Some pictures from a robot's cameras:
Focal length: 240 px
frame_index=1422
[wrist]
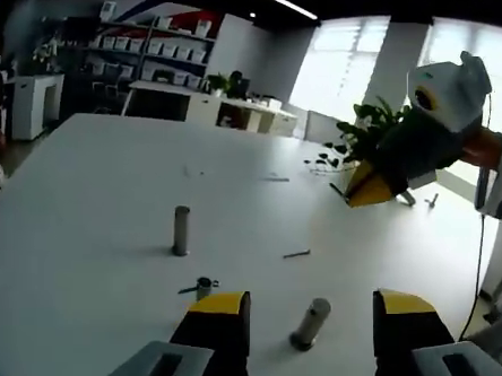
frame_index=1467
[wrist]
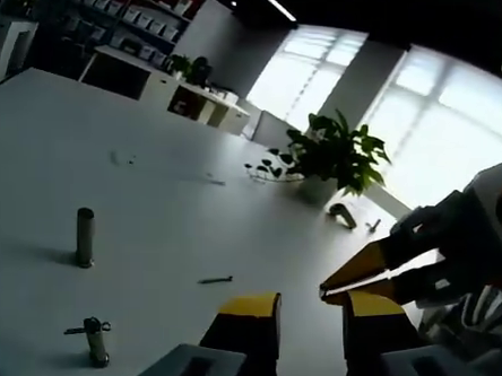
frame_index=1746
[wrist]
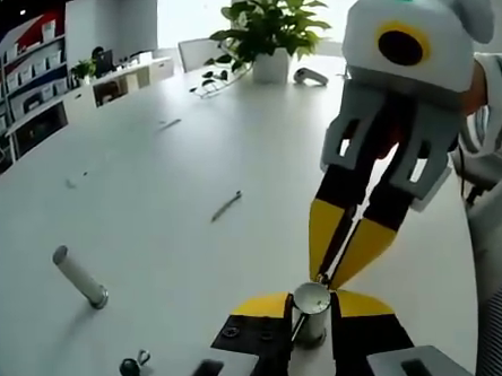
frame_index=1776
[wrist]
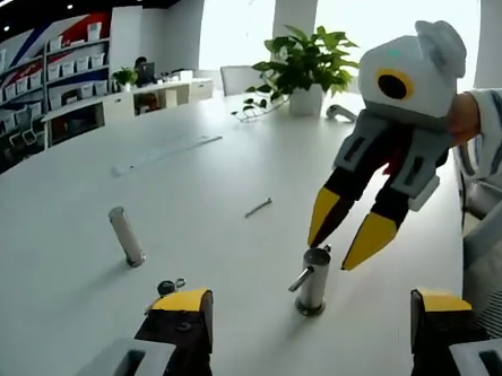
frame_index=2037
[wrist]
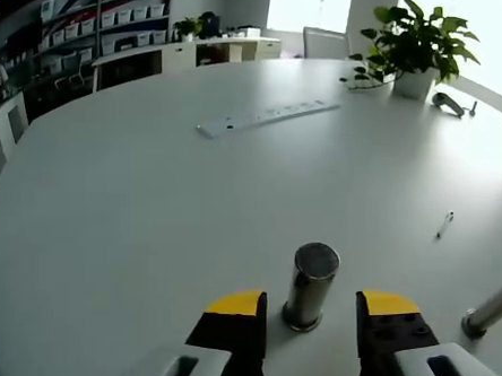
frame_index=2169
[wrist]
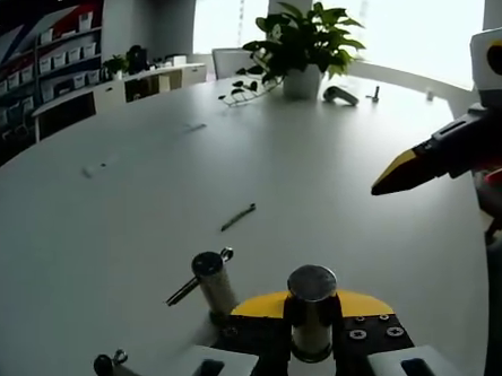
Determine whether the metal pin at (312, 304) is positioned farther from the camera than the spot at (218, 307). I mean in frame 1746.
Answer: No.
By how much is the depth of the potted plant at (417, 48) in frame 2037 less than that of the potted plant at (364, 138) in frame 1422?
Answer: 0.30 m.
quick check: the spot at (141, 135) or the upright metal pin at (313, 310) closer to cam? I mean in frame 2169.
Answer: The upright metal pin at (313, 310).
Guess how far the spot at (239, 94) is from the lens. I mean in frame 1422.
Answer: Roughly 3.64 m.
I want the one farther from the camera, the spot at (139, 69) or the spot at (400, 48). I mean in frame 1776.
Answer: The spot at (139, 69).
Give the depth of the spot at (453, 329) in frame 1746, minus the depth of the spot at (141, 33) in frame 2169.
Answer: -3.87 m.
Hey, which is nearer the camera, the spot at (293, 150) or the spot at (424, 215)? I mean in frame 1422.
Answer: The spot at (424, 215).
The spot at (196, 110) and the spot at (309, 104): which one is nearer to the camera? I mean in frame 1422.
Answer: The spot at (196, 110).
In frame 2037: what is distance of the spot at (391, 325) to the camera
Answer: Roughly 0.07 m.
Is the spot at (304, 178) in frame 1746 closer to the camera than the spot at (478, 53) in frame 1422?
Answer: Yes.
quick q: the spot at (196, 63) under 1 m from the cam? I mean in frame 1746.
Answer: No.
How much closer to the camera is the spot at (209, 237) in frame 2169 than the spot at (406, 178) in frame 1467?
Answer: 1.83 m.
